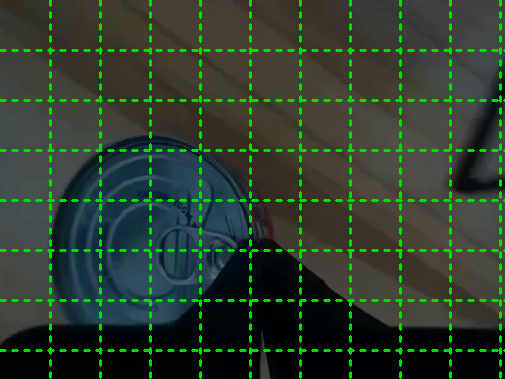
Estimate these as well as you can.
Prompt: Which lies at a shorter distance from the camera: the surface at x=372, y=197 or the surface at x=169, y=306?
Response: the surface at x=169, y=306

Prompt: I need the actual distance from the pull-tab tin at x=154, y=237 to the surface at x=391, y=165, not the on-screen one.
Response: 5.5 inches

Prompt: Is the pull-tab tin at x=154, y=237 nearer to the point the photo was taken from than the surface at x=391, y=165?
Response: yes

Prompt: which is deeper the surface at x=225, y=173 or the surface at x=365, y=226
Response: the surface at x=365, y=226

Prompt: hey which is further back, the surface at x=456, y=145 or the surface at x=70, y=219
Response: the surface at x=456, y=145

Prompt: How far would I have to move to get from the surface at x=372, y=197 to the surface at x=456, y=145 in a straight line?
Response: 2.5 inches

